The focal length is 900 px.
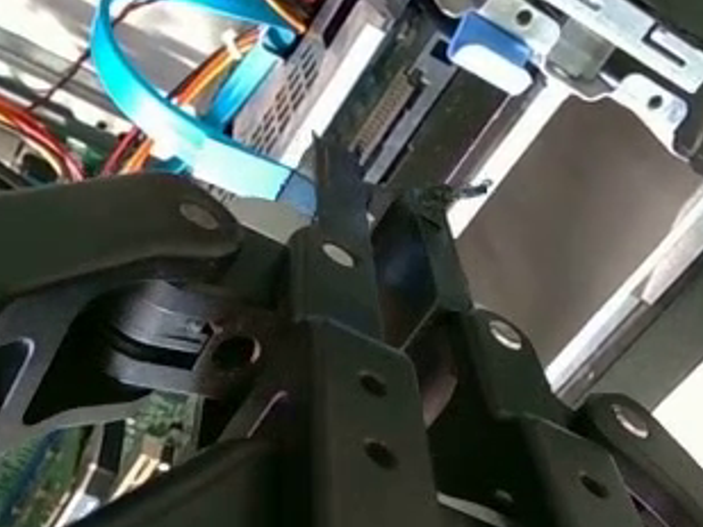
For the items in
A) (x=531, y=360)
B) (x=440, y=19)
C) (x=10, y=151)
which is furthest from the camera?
(x=10, y=151)

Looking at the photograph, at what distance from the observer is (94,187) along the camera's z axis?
4.21 inches

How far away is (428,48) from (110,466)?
0.225 meters

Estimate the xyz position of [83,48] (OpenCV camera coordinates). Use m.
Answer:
(-0.101, -0.081, 0.334)

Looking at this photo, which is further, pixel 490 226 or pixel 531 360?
pixel 490 226

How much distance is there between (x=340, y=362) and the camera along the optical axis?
0.093m

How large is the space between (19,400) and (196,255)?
0.027 metres

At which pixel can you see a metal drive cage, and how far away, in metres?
(638,46), 0.176 metres

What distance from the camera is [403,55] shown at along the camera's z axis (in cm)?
19.8

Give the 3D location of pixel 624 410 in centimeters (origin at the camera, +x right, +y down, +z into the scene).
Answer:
(3.6, 2.0, 12.3)

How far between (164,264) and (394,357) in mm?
29

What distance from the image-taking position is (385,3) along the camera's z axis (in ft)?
0.479

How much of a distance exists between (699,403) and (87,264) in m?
0.440

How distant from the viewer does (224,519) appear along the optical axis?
0.077m

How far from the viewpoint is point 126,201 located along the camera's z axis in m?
0.107

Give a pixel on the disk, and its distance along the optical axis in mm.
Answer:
[481,44], 178 mm

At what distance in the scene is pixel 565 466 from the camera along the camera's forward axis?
0.317 feet

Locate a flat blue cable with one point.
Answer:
(112, 71)

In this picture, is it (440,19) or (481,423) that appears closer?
(481,423)

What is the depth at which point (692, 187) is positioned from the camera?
0.209 metres
